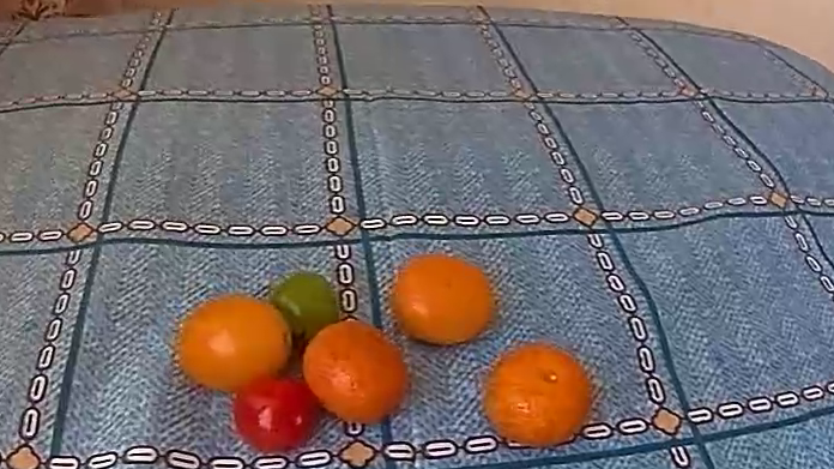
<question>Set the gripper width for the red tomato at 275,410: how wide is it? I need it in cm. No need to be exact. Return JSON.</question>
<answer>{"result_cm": 3}</answer>
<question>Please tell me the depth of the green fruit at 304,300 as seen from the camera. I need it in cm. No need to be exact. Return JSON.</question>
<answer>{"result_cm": 29}</answer>
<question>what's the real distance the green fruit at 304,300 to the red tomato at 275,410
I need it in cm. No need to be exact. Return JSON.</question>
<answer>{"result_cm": 5}</answer>
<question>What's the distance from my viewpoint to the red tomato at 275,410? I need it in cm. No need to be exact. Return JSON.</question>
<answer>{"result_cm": 25}</answer>
